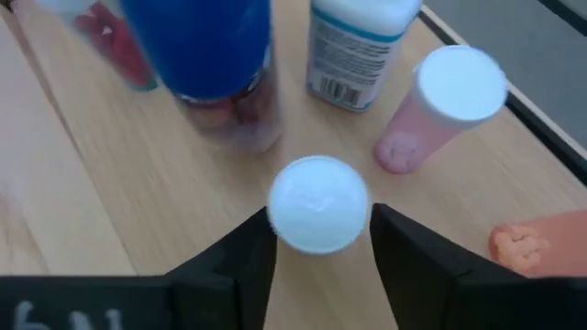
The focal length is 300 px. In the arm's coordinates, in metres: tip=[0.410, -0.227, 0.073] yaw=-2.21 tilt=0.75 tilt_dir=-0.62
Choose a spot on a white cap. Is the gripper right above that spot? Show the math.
White cap: pixel (318, 209)
Going straight down, the gripper lands at: (324, 216)
Offset right in the image ≈ -0.004 m
Offset up in the image ≈ -0.007 m (measured in the arm's xy plane; from this camera angle, the point appears above the landing spot)
Image right, in the arm's axes = (cos(yaw), sin(yaw)) = (cos(-2.21), sin(-2.21)) = (-0.597, -0.803)
Image up, in the arm's axes = (-sin(yaw), cos(yaw)) = (0.803, -0.597)
Move = offset right * image right + offset up * image up = -0.004 * (-0.597, -0.803) + (-0.007) * (0.803, -0.597) = (-0.003, 0.007) m
Goal = tip + move = (0.410, -0.227) + (-0.003, 0.007) = (0.407, -0.220) m
Length of the move = sqrt((-0.003)^2 + 0.007^2) = 0.008 m
Lined up (within 0.02 m)? 0.008 < 0.02, so yes
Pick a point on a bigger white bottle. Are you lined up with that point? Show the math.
Bigger white bottle: pixel (358, 27)
Going straight down, the gripper lands at: (324, 216)
Offset right in the image ≈ 0.011 m
Offset up in the image ≈ 0.058 m
Image right, in the arm's axes = (cos(yaw), sin(yaw)) = (cos(-2.21), sin(-2.21)) = (-0.597, -0.803)
Image up, in the arm's axes = (-sin(yaw), cos(yaw)) = (0.803, -0.597)
Move = offset right * image right + offset up * image up = 0.011 * (-0.597, -0.803) + 0.058 * (0.803, -0.597) = (0.040, -0.043) m
Goal = tip + move = (0.410, -0.227) + (0.040, -0.043) = (0.450, -0.270) m
Length of the move = sqrt(0.040^2 + (-0.043)^2) = 0.059 m
Lined up (within 0.02 m)? 0.059 >= 0.02, so no
